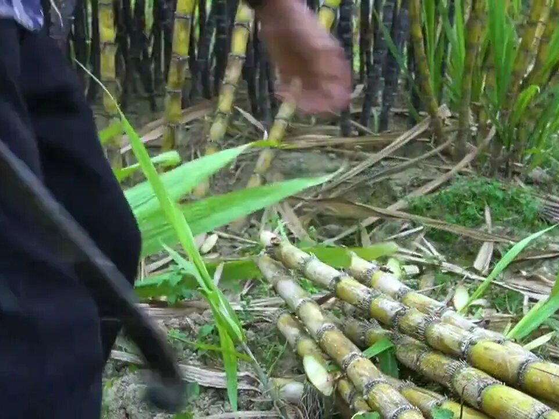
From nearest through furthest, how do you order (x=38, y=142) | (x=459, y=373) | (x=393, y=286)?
(x=38, y=142) < (x=459, y=373) < (x=393, y=286)

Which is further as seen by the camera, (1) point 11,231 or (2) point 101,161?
(2) point 101,161

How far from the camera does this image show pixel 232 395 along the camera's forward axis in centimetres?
112

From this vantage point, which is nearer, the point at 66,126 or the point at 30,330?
the point at 30,330

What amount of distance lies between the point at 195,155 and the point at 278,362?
0.82 m

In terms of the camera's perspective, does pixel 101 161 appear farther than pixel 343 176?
No

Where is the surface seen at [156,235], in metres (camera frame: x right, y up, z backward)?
(-0.19, -0.04, -1.27)

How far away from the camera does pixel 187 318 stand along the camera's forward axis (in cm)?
139

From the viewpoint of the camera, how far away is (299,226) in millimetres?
1720

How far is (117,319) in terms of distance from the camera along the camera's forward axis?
0.69 metres

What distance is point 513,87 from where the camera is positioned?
1.87m

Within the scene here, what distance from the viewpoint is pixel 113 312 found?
657 millimetres

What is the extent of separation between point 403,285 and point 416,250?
1.53 feet

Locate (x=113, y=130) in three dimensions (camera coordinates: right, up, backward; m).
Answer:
(-0.28, 0.13, -1.35)

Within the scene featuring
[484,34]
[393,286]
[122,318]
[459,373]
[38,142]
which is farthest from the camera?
[484,34]

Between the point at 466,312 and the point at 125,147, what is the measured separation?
0.92 meters

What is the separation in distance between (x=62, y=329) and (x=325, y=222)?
3.82 feet

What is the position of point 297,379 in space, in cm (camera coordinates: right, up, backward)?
(3, -26, -122)

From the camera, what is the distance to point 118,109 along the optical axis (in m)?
1.15

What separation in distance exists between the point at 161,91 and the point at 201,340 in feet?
3.01

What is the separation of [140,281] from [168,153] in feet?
0.75

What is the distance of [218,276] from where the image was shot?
1.37 metres

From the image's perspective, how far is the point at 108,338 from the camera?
0.91 m
